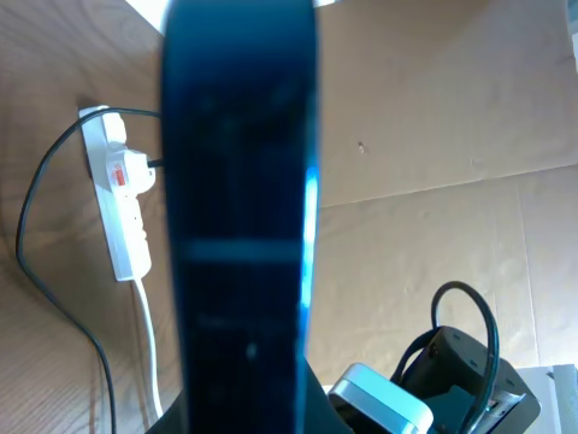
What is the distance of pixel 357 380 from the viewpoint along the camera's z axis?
0.182m

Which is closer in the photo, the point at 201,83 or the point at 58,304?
the point at 201,83

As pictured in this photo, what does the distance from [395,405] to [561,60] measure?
86.0 cm

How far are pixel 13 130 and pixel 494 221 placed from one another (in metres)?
0.840

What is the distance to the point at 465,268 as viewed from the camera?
85.2cm

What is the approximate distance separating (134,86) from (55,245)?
34.3cm

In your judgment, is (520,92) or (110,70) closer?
(110,70)

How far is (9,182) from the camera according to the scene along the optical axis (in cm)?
30.4

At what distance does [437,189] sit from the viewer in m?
0.837

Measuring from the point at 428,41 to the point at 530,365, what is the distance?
707 mm

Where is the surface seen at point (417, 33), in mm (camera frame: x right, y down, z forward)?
(254, -367, 799)

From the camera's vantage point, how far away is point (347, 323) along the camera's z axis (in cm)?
89.1

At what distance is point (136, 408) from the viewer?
1.459ft

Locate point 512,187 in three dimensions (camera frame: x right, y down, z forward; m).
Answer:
(0.449, -0.060, 0.822)

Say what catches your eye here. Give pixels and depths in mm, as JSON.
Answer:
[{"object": "socket", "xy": [122, 206], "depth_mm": 442}]

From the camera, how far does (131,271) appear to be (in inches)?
17.61

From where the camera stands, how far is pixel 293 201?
0.048 meters

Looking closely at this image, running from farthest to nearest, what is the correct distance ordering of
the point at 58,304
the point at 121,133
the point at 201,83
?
the point at 121,133 → the point at 58,304 → the point at 201,83
